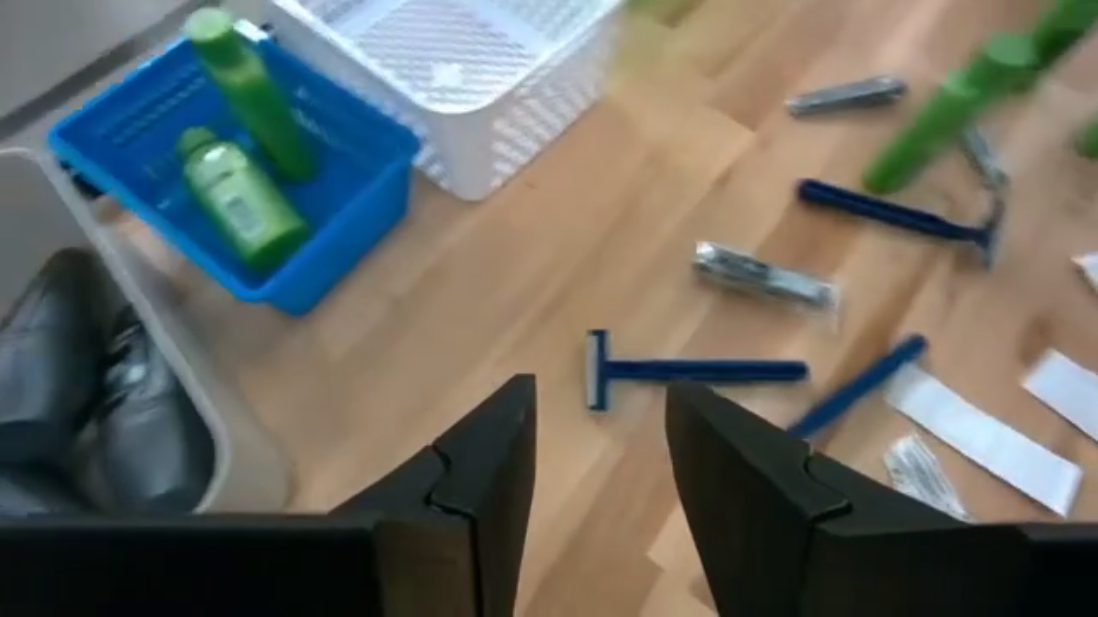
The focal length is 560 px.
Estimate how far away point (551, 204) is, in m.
0.329
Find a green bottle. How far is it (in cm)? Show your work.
Pixel: (261, 223)
Opposite edges: (211, 215), (263, 173)
Size in the image = √((263 − 211)² + (215 − 173)²) = 67 px
Physical size ≈ 3.5 cm
Distance = focal length × physical size ÷ size in the image = 560 × 3.5 ÷ 67 = 29.3 cm
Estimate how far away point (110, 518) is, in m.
0.036
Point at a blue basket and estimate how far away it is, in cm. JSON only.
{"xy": [112, 139], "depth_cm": 29.1}
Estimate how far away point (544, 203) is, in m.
0.330
